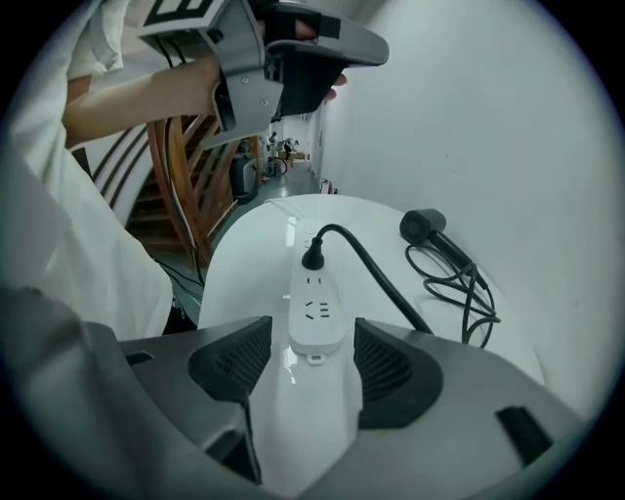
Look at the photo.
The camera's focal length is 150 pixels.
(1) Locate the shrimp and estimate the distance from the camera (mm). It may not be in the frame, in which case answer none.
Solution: none
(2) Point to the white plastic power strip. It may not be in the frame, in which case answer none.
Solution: (x=314, y=312)
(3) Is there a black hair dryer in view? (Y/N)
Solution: Y
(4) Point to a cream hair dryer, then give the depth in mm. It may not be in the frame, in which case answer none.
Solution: none
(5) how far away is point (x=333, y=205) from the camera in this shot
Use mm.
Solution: About 404 mm from the camera.
